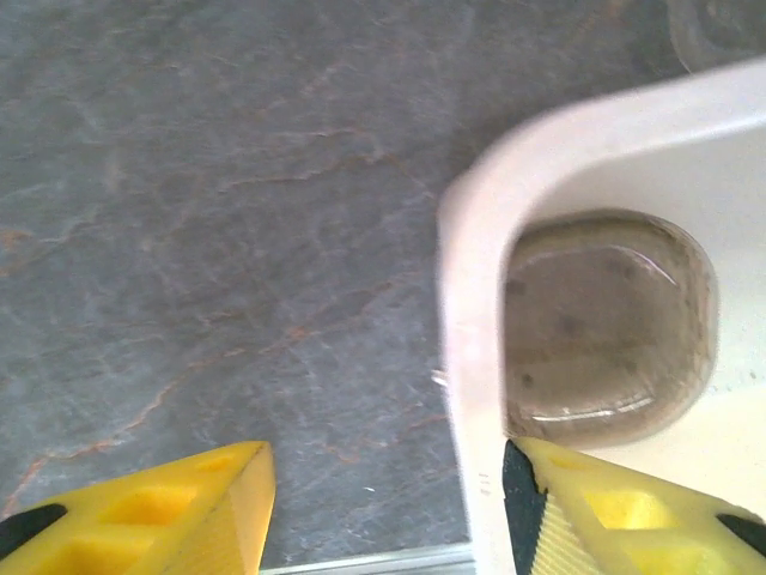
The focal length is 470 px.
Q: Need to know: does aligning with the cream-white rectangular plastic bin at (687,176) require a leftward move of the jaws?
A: no
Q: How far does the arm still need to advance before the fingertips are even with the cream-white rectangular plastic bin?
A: 210 millimetres
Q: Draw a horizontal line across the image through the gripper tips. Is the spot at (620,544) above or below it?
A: below
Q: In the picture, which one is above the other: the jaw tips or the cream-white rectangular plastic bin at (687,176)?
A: the cream-white rectangular plastic bin at (687,176)
